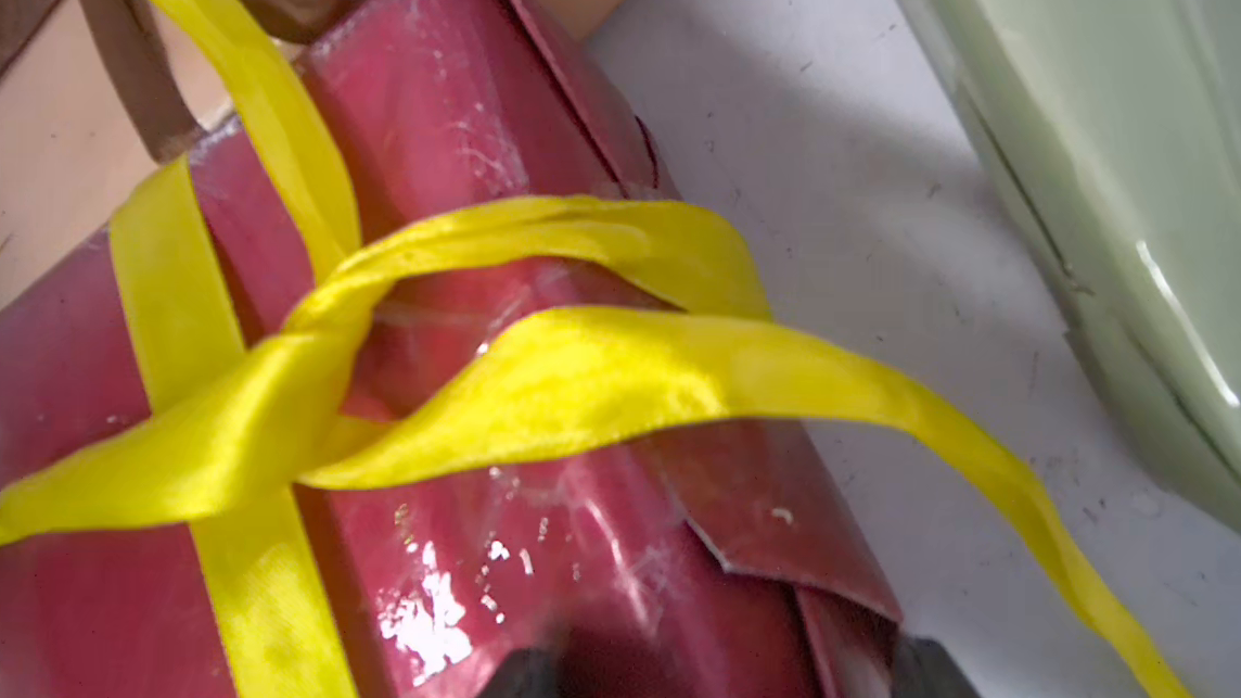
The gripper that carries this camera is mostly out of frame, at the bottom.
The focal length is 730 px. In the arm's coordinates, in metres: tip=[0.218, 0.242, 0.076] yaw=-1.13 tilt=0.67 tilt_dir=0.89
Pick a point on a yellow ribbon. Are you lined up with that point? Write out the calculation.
Yellow ribbon: pixel (589, 376)
Going straight down, the gripper lands at: (721, 686)
Gap right in the picture: about -0.012 m
Gap up in the picture: about 0.037 m
Picture right, in the arm's axes = (cos(yaw), sin(yaw)) = (cos(-1.13), sin(-1.13)) = (0.427, -0.904)
Picture up, in the arm's axes = (-sin(yaw), cos(yaw)) = (0.904, 0.427)
Move = gap right * picture right + gap up * picture up = -0.012 * (0.427, -0.904) + 0.037 * (0.904, 0.427) = (0.028, 0.027) m
New position = tip + move = (0.218, 0.242) + (0.028, 0.027) = (0.246, 0.269) m
Length of the move = sqrt(0.028^2 + 0.027^2) = 0.039 m
Lined up (within 0.02 m)? 0.039 >= 0.02, so no
